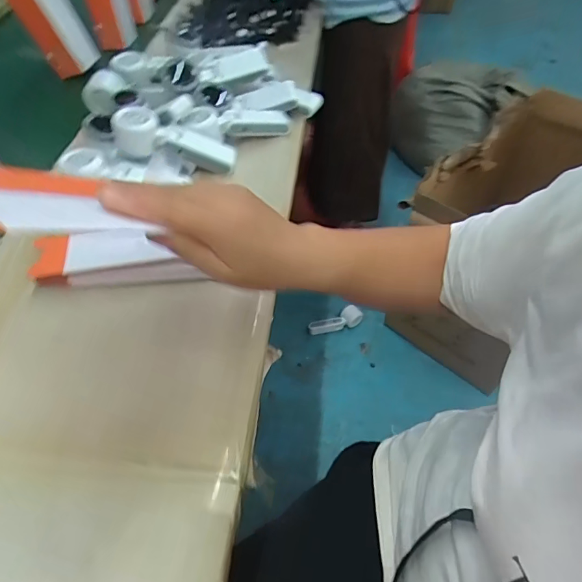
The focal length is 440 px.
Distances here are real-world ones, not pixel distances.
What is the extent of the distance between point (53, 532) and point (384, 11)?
3.847 ft

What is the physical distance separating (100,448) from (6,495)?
7.8cm

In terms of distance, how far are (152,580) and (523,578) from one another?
248 mm

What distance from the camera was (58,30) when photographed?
777 millimetres

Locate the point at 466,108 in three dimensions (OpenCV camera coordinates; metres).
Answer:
(0.699, -0.725, 1.767)

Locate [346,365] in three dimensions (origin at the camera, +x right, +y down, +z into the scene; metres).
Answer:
(0.159, 0.214, 1.275)

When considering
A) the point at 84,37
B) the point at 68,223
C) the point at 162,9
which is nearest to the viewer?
the point at 68,223

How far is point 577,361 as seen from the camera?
8.93 inches

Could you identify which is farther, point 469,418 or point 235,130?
point 235,130

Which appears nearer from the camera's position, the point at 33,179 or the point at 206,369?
the point at 33,179

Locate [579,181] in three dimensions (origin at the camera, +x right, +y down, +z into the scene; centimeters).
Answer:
(15.7, -5.9, 24.1)

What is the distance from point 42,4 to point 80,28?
64 mm

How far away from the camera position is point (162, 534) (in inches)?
13.61

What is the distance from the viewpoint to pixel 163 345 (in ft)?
1.627

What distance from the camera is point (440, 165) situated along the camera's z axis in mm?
1021

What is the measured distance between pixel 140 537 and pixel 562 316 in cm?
33.4

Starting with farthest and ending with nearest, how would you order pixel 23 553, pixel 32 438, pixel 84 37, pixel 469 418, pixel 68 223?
pixel 84 37 → pixel 469 418 → pixel 32 438 → pixel 23 553 → pixel 68 223

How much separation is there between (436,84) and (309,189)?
888 millimetres

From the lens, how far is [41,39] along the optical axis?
0.817m

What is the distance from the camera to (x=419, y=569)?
0.363m

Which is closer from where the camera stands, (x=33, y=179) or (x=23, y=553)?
(x=33, y=179)

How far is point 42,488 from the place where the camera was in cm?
37.2

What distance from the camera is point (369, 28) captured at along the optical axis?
1120mm
